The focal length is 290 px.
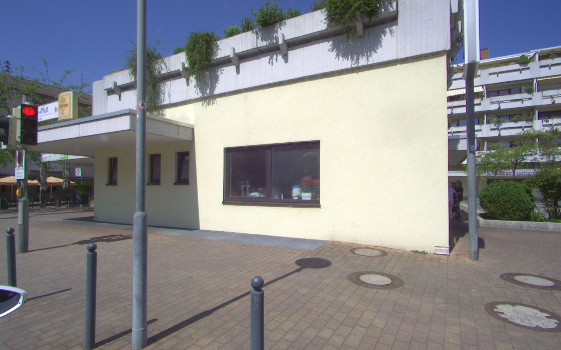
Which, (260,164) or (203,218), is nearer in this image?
(203,218)

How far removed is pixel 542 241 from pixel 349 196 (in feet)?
17.8

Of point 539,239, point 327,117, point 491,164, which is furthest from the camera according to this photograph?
point 491,164

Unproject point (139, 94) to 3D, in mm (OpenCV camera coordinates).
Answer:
(-1258, -735, 2554)

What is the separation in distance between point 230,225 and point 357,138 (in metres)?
4.13

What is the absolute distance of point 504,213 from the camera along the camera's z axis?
996 cm

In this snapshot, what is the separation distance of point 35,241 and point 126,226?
8.38 feet

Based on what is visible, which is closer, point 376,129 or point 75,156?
point 376,129

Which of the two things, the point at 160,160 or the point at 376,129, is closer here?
the point at 376,129

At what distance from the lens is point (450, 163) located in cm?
563

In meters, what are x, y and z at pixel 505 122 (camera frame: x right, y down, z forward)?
(23.02, -5.72, 29.35)

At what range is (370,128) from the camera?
6353 millimetres

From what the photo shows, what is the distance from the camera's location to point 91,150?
11.5 meters

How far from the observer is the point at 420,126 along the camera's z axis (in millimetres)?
5881

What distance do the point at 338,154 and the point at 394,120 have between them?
1382 millimetres

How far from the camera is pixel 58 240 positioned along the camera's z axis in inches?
280

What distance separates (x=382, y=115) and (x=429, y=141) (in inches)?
43.0

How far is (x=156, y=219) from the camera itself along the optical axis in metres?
9.53

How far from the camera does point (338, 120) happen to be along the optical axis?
6.67 meters

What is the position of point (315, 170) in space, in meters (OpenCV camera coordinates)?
(0.85, -0.24, 7.03)

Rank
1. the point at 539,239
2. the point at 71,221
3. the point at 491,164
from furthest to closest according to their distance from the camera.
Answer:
the point at 491,164
the point at 71,221
the point at 539,239

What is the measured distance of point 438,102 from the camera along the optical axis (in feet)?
18.8

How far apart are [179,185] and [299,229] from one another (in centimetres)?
429
